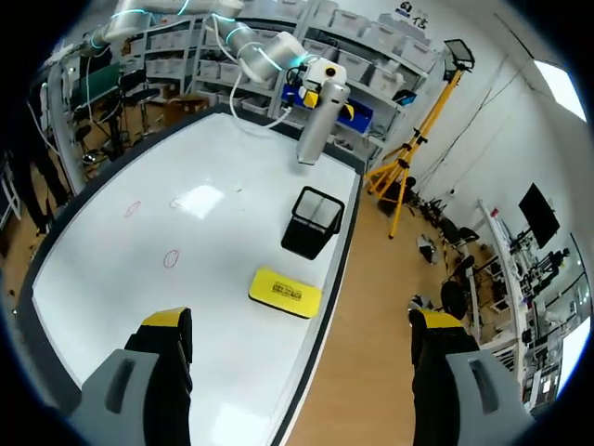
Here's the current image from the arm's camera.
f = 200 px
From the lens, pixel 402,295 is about 1.34 m away.
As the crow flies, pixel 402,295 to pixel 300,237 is 1.38 m.
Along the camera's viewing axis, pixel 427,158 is 1.95 m out.
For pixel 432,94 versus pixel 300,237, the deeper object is pixel 432,94.
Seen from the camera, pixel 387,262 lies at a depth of 1.50 m.
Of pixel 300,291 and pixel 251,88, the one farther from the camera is pixel 251,88.
